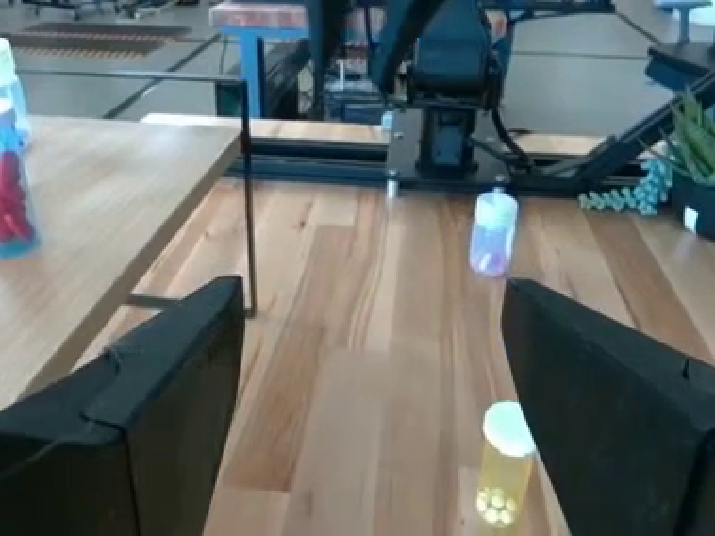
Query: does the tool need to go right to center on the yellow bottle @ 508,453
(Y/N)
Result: Y.
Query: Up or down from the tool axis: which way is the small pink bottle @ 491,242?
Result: You'd move down.
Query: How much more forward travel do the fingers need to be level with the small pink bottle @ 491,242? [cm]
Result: Close to 35.8 cm.
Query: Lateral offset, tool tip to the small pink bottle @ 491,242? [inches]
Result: About 4.7 in to the right, I think.
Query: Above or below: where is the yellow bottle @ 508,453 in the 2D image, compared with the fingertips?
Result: The yellow bottle @ 508,453 appears below the fingertips in the 2D image.
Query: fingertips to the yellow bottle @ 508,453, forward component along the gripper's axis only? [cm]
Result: 12.6 cm from the fingertips.
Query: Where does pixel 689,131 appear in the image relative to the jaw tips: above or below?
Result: Pixel 689,131 appears above the jaw tips in the image.
